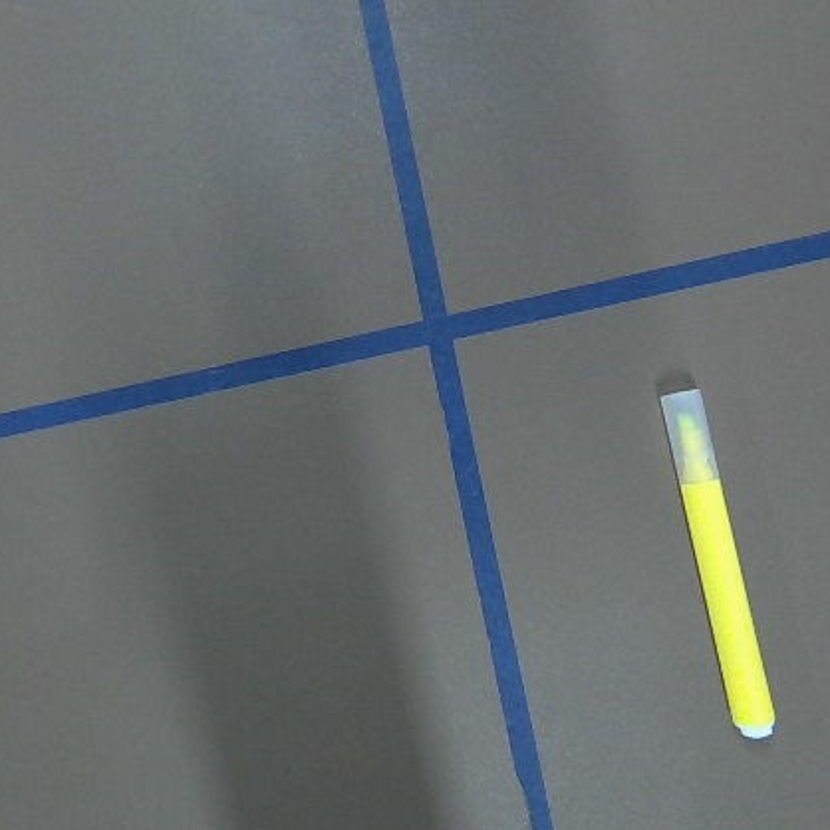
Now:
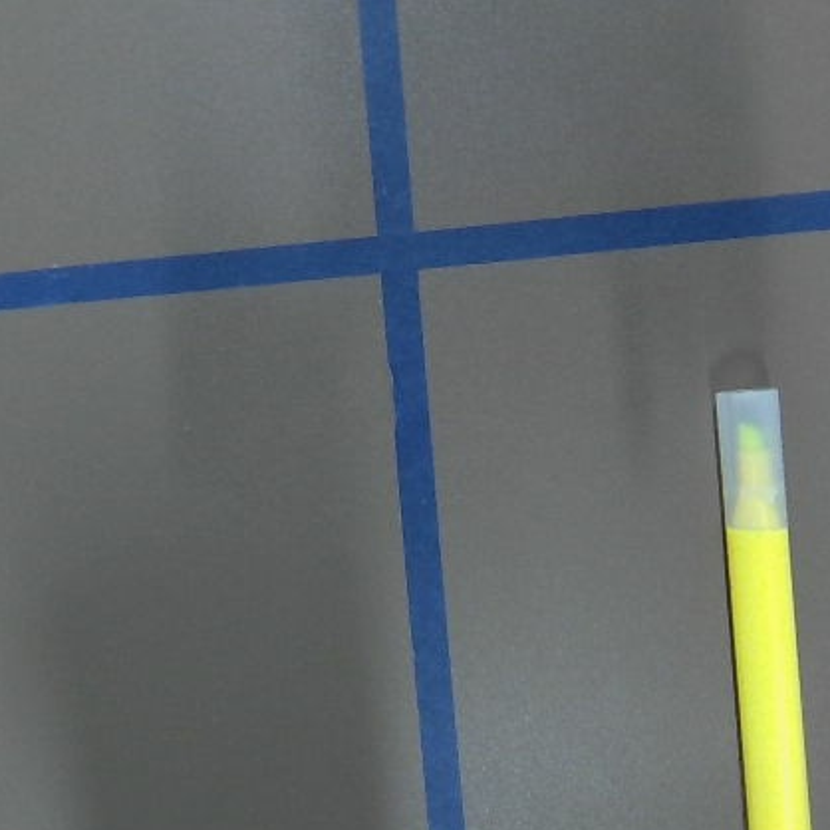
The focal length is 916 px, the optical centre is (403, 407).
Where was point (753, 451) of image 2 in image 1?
[689, 430]
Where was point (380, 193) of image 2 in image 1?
[421, 292]
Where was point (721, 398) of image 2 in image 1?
[664, 399]
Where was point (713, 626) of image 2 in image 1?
[682, 555]
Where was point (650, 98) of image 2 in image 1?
[590, 211]
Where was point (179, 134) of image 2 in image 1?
[286, 270]
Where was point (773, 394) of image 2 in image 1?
[697, 391]
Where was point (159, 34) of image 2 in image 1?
[267, 208]
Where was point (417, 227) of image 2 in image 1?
[449, 311]
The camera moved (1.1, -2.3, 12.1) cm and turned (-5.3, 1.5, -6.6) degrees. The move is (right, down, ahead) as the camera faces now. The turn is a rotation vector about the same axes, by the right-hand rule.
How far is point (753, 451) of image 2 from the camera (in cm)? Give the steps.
In image 1: (689, 430)
Lens distortion: small
Without the rotation = (689, 430) rotated by (5.3, -1.5, 6.6) degrees = (663, 377)
Disparity in x = 663 - 753 = -90 px
Pixels from centre = 663 - 403 = 260 px
Depth = (focal length * move right - pixels from centre * move ahead) / disparity = (916 * 1.1 - 260 * 12.1) / (-90) = (1007.6 - 3146) / (-90) = -2138.4 / (-90) = 23.8 cm
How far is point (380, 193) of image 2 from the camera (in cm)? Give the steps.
In image 1: (421, 292)
Lens distortion: small
Without the rotation = (421, 292) rotated by (5.3, -1.5, 6.6) degrees = (415, 206)
Disparity in x = 415 - 380 = 35 px
Pixels from centre = 415 - 403 = 12 px
Depth = (focal length * move right - pixels from centre * move ahead) / disparity = (916 * 1.1 - 12 * 12.1) / 35 = (1007.6 - 145.2) / 35 = 862.4 / 35 = 24.6 cm
